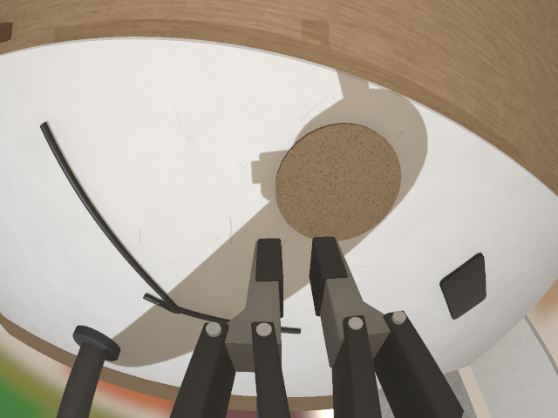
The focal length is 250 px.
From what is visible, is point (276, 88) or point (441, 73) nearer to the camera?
point (276, 88)

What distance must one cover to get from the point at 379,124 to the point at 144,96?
159 millimetres

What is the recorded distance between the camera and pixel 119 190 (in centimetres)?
17.0

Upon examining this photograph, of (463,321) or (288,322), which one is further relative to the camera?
(463,321)

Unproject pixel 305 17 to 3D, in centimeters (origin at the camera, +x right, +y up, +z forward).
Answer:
(9.5, 69.7, 71.9)

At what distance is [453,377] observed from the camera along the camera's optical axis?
1295 millimetres

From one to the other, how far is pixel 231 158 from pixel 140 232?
107 millimetres

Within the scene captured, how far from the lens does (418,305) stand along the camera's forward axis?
0.907 feet

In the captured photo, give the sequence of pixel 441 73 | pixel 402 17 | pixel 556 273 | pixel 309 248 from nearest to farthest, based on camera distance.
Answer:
pixel 309 248 < pixel 556 273 < pixel 402 17 < pixel 441 73

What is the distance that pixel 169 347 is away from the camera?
0.30m

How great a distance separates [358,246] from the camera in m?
0.21

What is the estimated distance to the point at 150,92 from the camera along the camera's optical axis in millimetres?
135

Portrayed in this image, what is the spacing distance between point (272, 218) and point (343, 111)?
0.09 metres

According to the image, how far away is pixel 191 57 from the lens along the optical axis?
12.6 cm

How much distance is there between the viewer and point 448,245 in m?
0.22

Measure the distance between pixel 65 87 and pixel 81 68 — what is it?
0.85 inches

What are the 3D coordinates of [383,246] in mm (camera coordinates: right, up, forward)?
(95, -34, 213)
